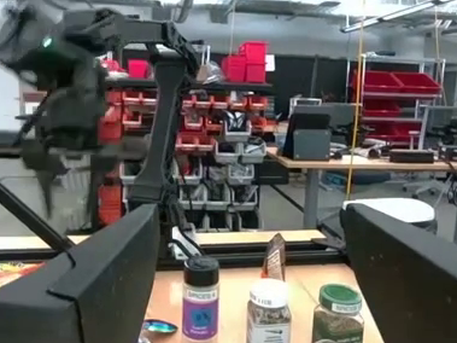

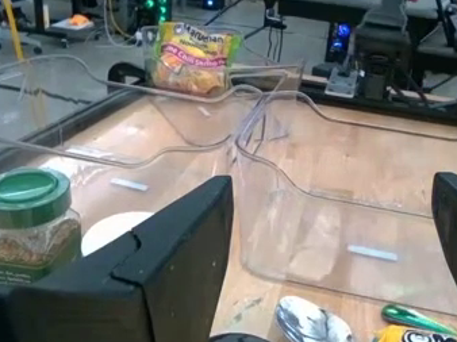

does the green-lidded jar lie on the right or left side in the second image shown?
left

